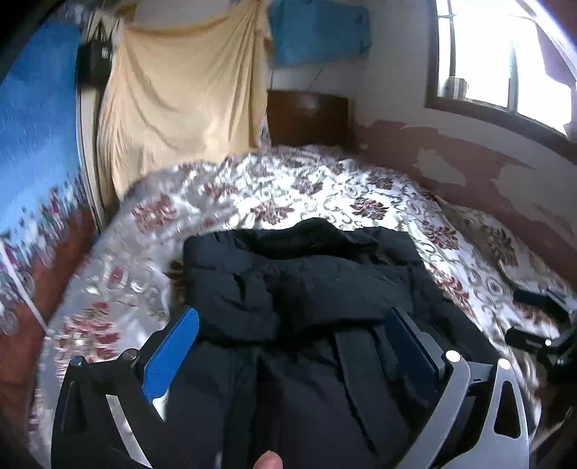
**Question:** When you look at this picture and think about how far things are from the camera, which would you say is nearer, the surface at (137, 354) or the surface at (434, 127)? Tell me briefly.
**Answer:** The surface at (137, 354), it seems.

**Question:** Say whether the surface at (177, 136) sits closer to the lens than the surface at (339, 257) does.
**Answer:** no

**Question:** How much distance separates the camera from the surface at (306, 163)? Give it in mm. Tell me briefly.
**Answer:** Close to 1208 millimetres.

